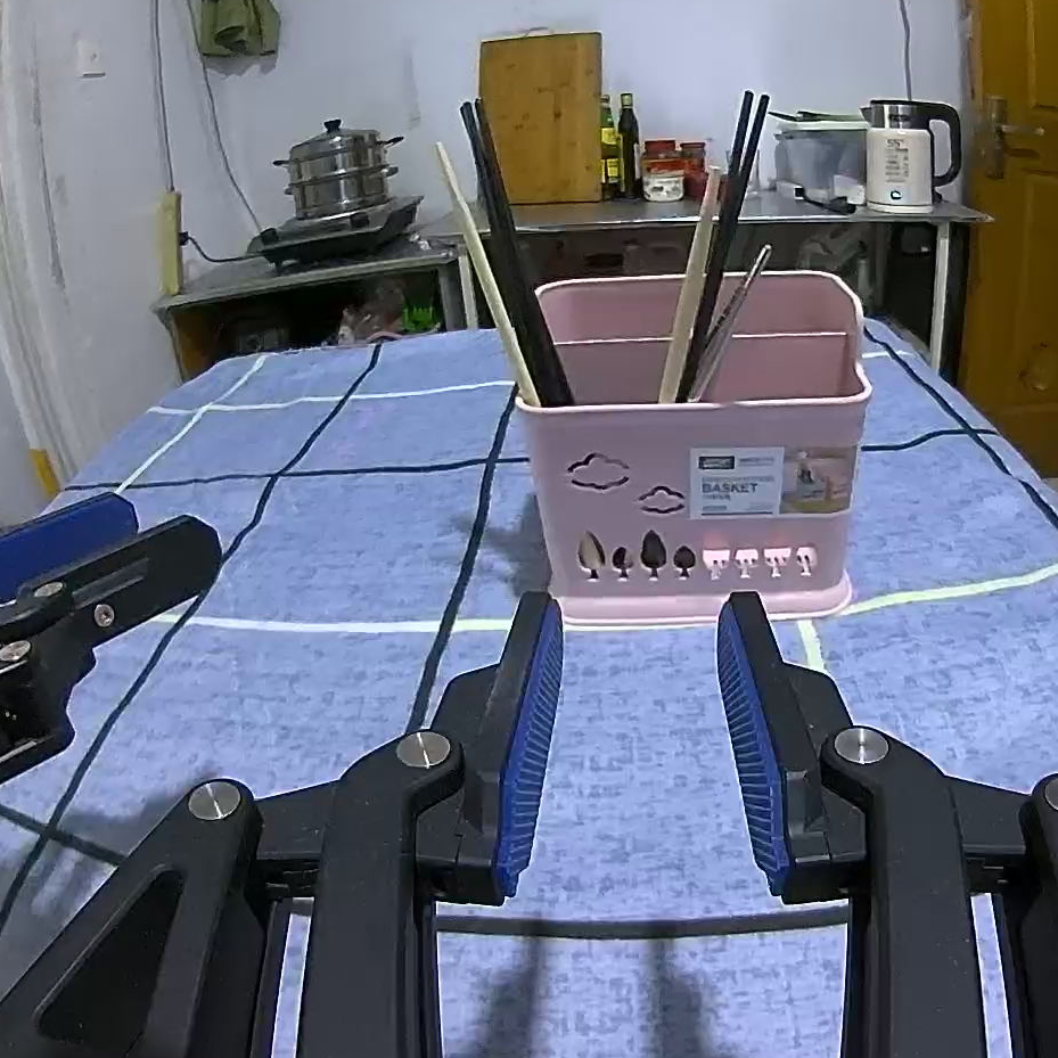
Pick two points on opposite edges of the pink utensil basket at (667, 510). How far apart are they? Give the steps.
Physical size ≈ 13.6 cm
Opposite edges: (530, 455), (860, 443)
Size in pixels = sqrt((860 - 530)^2 + (455 - 443)^2) = 330 px
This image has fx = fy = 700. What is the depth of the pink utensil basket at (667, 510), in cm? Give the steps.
Distance from the camera = focal length * physical size / size in pixels = 700 * 13.6 / 330 = 28.8 cm
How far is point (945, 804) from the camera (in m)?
0.065
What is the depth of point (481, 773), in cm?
7.6
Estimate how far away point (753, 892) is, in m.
0.188
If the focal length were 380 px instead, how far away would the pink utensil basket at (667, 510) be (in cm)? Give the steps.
Distance from the camera = focal length * physical size / size in pixels = 380 * 13.6 / 330 = 15.7 cm
